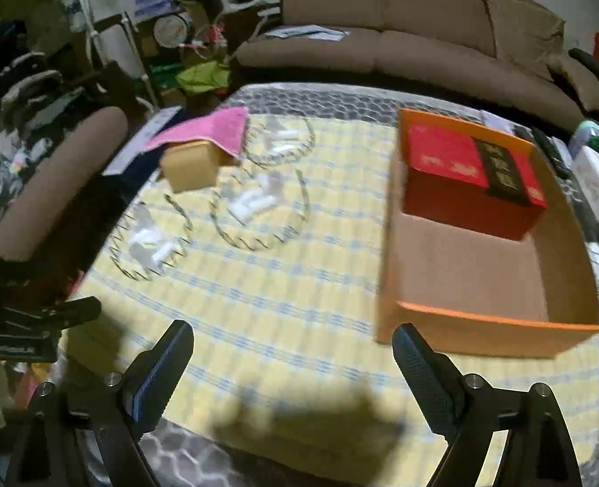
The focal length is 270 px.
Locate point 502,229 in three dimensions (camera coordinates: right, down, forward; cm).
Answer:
(26.9, -1.9, 28.9)

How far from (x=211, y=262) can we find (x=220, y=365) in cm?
12.5

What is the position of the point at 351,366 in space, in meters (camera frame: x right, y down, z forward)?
(0.048, 0.114, 0.233)

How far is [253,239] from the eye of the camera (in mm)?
330

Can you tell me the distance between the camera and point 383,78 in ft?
2.996

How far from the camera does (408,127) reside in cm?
33.4

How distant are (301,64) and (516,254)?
1031 mm

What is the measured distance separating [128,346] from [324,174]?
34.6 centimetres

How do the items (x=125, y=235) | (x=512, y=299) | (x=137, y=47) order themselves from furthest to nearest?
(x=137, y=47), (x=125, y=235), (x=512, y=299)

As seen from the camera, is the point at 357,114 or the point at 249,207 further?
the point at 357,114

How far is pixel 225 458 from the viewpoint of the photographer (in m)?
0.187

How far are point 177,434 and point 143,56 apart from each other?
1.439 metres

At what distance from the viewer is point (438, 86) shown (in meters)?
0.852

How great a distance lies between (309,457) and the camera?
0.607 feet

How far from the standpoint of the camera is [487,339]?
0.596 ft

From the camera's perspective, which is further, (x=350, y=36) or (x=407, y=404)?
(x=350, y=36)

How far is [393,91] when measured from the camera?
56.5cm

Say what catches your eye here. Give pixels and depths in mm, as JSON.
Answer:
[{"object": "orange box", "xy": [468, 330], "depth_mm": 173}, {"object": "red box", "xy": [463, 175], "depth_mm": 266}]
